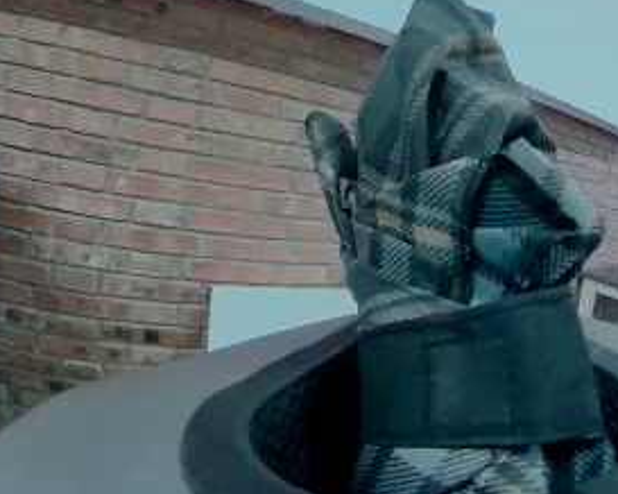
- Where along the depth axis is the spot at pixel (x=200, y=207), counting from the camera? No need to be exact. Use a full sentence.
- The spot at pixel (x=200, y=207) sits 90 cm from the camera.
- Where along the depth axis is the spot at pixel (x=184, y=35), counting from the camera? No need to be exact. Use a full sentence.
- The spot at pixel (x=184, y=35) sits 78 cm from the camera.
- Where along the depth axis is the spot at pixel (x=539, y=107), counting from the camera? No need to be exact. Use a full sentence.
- The spot at pixel (x=539, y=107) sits 103 cm from the camera.
